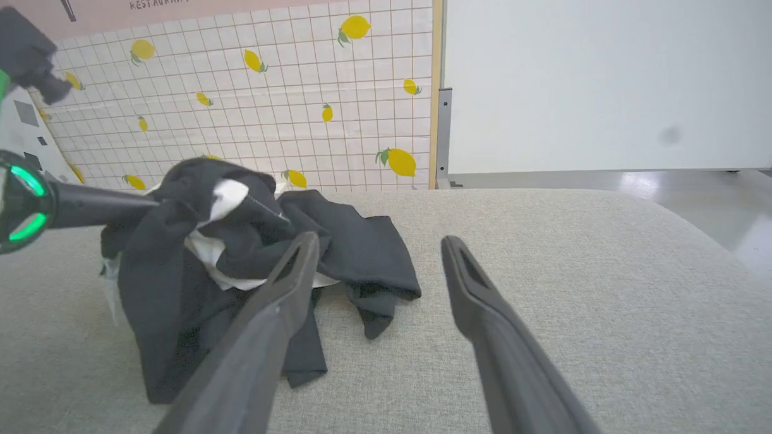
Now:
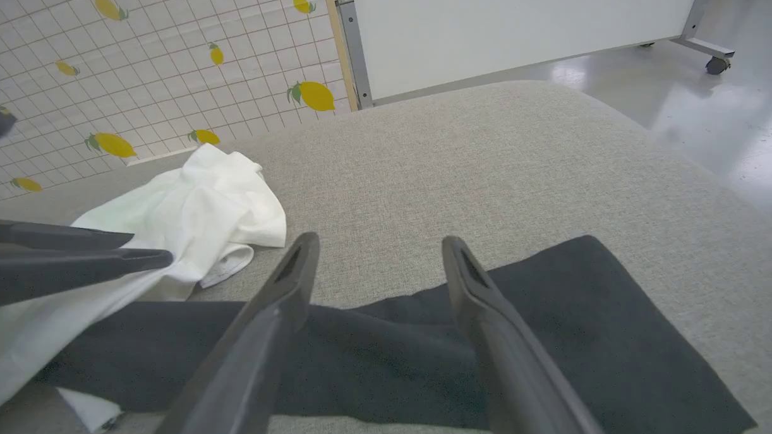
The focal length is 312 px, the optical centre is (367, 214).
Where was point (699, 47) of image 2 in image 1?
out of view
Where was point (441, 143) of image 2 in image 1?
[546, 239]
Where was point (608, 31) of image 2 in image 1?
[697, 153]
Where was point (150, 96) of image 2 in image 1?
[261, 135]
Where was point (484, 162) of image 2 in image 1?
[590, 267]
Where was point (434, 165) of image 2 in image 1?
[540, 259]
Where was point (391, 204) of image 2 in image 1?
[501, 287]
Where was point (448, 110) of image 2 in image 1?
[549, 208]
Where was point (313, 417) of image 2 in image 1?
out of view
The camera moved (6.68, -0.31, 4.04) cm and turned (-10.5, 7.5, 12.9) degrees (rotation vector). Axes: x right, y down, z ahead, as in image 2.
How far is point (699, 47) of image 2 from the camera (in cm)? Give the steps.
Match in image 1: out of view, so can't triangulate
Depth by eye ≈ 110.3 cm
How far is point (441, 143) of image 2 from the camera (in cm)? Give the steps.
Match in image 1: (546, 239)
Lens distortion: small
Without the rotation = (546, 239) rotated by (10.5, -7.5, -12.9) degrees = (492, 148)
Shift in x = 492 − 441 = 51 px
Pixels from centre = 492 − 367 = 125 px
Depth = (focal length × move right − pixels from centre × move ahead) / shift = (312 × 6.68 − 125 × 4.04) / 51 = (2084.16 − 505) / 51 = 1579.16 / 51 = 31.0 cm
